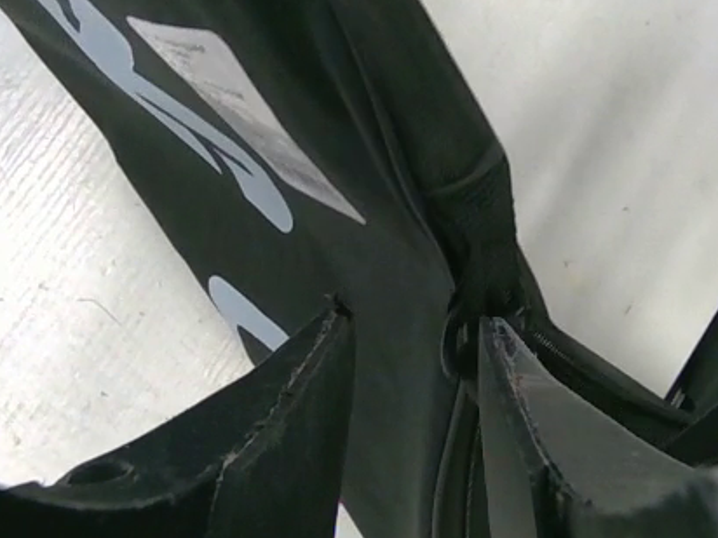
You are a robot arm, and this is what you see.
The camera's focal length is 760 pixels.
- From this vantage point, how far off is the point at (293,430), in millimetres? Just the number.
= 99
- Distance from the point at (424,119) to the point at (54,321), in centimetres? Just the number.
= 24.6
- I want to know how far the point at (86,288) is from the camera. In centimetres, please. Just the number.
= 33.7
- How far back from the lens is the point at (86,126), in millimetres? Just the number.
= 326
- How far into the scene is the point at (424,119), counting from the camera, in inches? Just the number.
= 5.5
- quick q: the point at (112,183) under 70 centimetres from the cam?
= Yes
